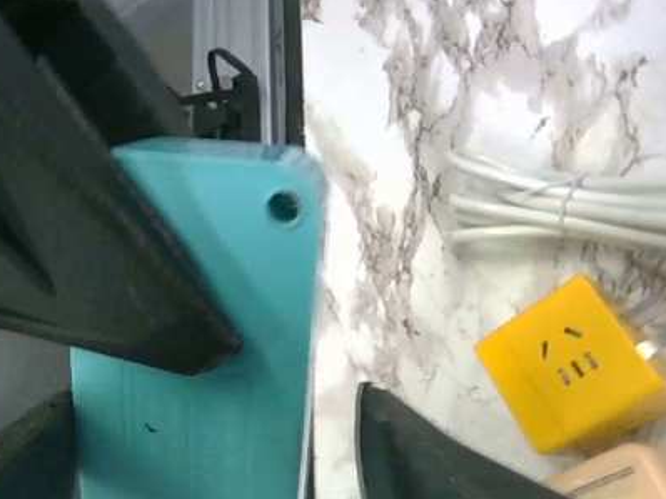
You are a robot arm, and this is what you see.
remaining TCP advance to the yellow cube adapter?
A) 3.6 cm
B) 14.5 cm
C) 29.3 cm
D) 7.2 cm
D)
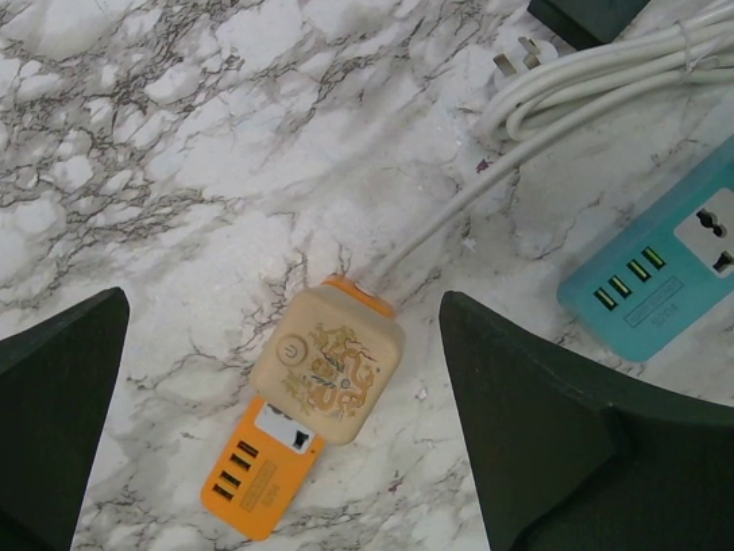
remaining TCP advance to the black plug adapter located at x=586, y=3?
A) 35.7 cm
B) 67.0 cm
C) 19.0 cm
C)
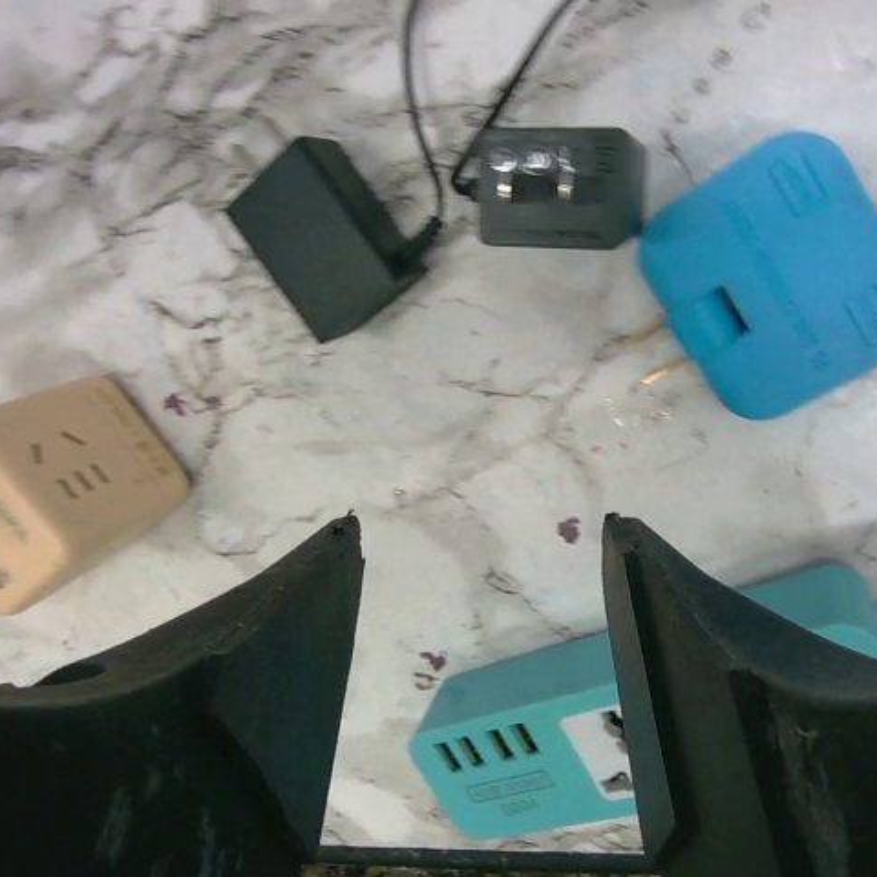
remaining TCP advance to the beige cube plug adapter?
A) 11.7 cm
B) 7.9 cm
C) 3.6 cm
D) 5.4 cm
D)
